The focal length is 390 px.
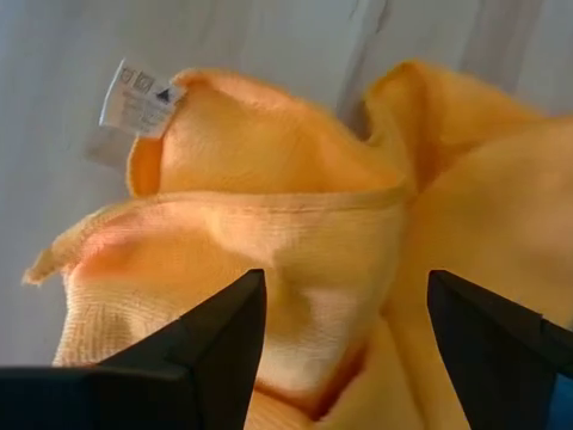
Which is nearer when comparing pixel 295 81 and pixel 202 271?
pixel 202 271

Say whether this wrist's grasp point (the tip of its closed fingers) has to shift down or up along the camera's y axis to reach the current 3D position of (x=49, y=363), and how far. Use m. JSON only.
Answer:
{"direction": "down", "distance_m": 0.041}

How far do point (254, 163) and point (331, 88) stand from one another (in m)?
0.056

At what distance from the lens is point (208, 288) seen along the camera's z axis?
117mm

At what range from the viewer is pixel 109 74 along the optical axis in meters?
0.157

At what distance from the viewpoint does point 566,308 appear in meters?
0.129

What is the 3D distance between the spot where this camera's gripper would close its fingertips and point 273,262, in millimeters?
22

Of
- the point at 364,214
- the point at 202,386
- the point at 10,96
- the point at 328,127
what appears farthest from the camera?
the point at 10,96

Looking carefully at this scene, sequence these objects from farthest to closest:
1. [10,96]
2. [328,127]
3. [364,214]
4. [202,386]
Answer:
[10,96] > [328,127] > [364,214] > [202,386]

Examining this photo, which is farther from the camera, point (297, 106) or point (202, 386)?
point (297, 106)

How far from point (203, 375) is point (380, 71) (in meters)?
0.139

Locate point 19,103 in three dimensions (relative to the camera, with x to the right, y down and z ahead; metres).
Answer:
(-0.103, -0.043, 0.157)

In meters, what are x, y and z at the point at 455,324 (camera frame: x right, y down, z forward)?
(0.039, 0.025, 0.086)

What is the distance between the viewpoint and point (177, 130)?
132 mm

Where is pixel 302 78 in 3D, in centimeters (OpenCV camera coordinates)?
(0.7, -5.6, 15.8)

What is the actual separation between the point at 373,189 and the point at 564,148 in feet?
0.233

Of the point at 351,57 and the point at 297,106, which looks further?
the point at 351,57

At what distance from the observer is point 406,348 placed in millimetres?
141

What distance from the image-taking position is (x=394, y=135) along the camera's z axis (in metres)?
0.138

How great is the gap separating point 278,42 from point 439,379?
146mm

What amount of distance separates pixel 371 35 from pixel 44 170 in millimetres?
142

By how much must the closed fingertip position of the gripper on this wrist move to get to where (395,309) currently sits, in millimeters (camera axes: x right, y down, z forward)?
(23, 16, 34)

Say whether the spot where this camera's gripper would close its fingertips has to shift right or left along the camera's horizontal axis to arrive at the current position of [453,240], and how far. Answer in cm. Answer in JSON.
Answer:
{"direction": "right", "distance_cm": 4.2}

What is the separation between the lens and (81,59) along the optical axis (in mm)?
157

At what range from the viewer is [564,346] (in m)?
0.060

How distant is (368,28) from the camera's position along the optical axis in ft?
0.518

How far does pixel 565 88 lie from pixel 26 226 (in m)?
0.234
